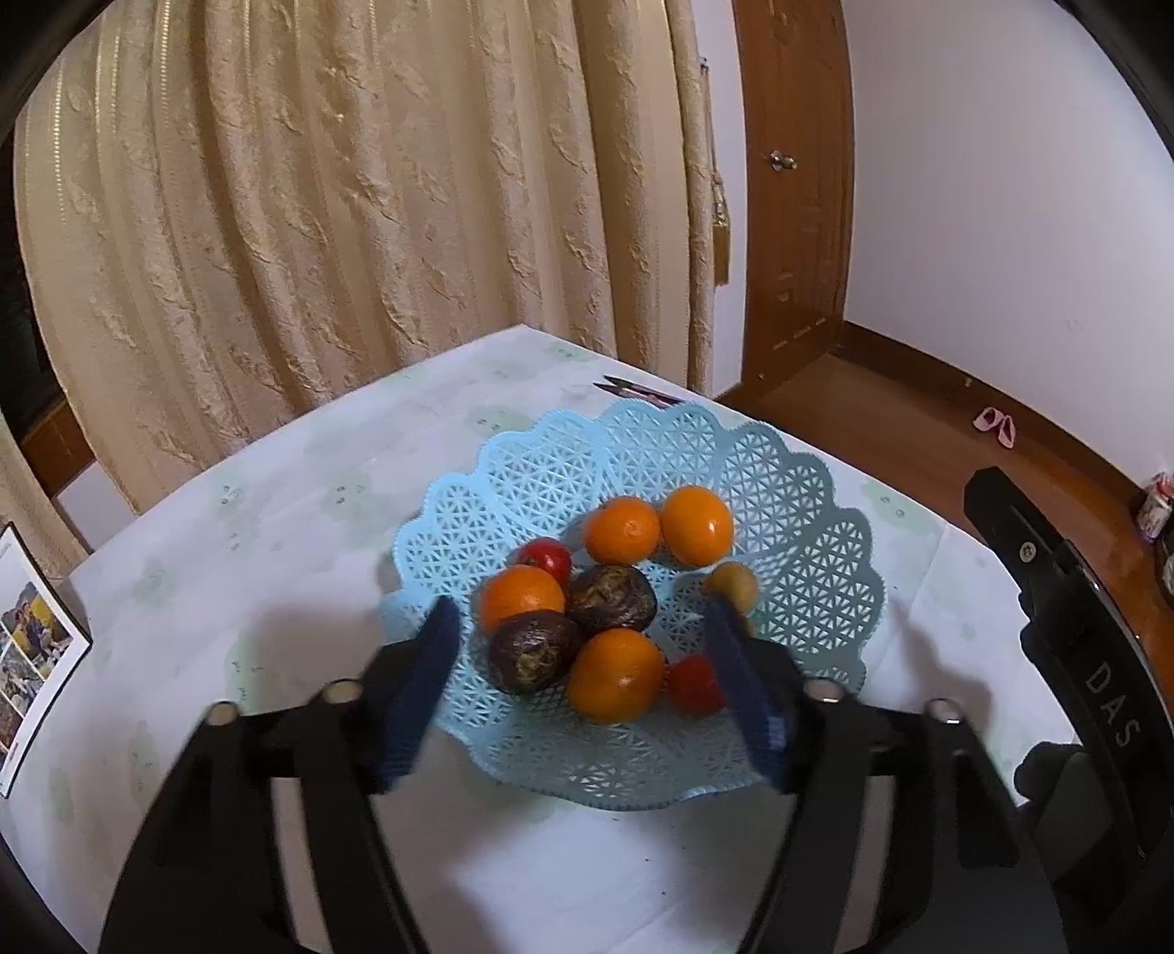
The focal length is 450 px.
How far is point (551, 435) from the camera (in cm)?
26.2
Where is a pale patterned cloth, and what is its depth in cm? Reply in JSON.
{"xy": [275, 203], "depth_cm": 43.5}
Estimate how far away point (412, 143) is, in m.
0.510
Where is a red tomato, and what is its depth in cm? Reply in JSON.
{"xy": [695, 693], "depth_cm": 15.8}
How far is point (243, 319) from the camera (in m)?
0.493
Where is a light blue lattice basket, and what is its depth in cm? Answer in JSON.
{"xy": [532, 485], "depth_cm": 25.9}
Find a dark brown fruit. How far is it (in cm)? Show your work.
Pixel: (609, 594)
Endpoints: (567, 602), (654, 595)
Span in pixels = √((654 − 567)² + (602 − 595)²) = 87 px
Physical span ≈ 4.0 cm
Distance = focal length × physical span ÷ span in pixels = 450 × 4.0 ÷ 87 = 20.7 cm
